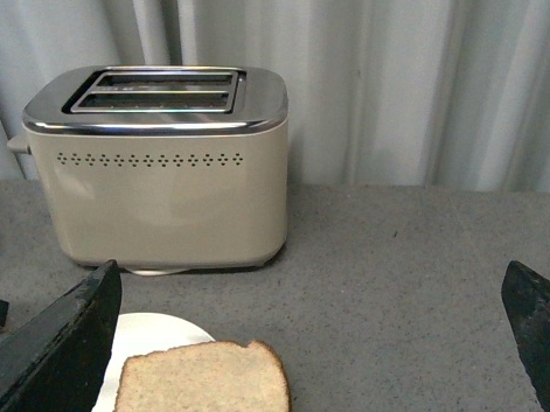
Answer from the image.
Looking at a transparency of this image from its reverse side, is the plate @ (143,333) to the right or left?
right

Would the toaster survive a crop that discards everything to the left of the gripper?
no

